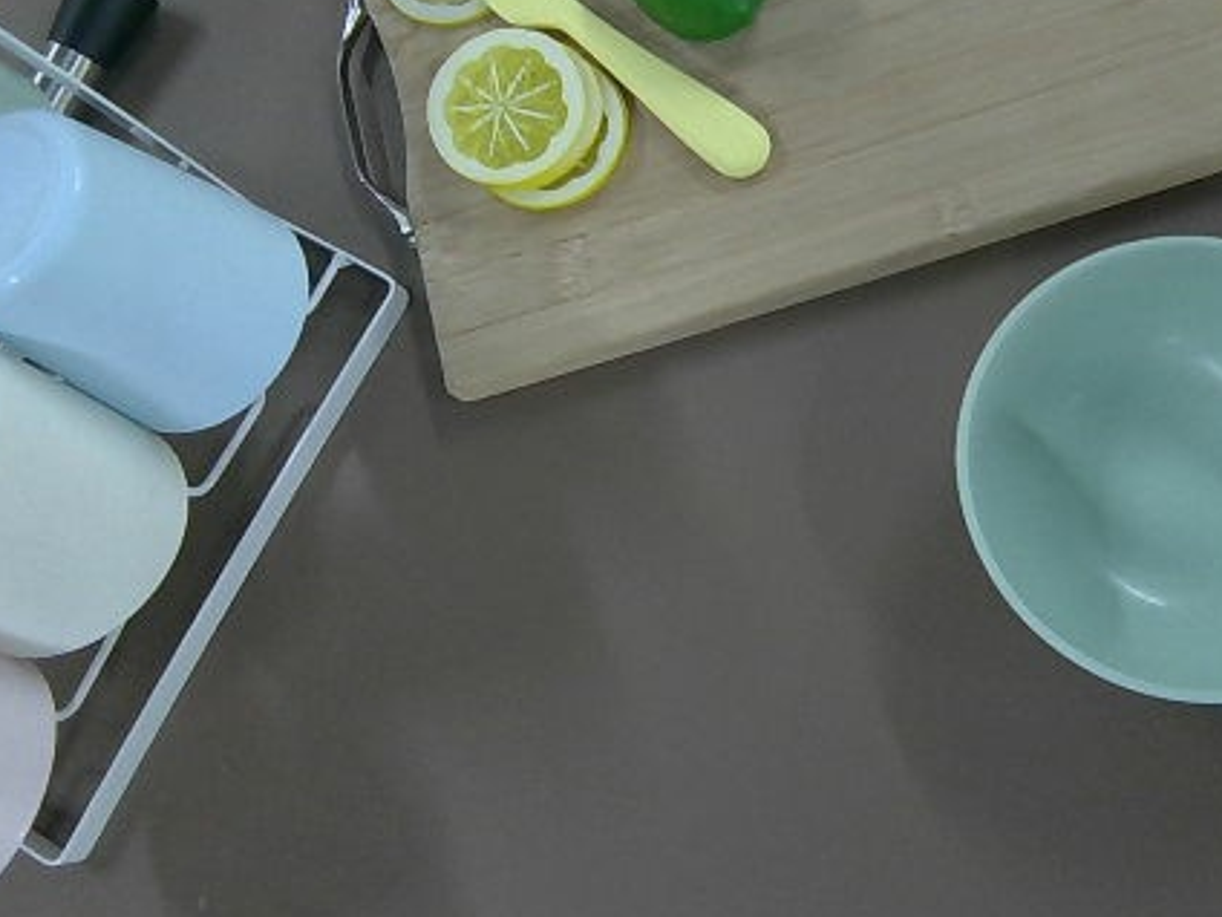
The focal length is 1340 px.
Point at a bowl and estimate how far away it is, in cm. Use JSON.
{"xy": [1203, 459], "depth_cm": 43.5}
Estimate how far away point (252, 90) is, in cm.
52.4
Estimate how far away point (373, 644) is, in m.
0.460
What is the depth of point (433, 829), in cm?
44.1
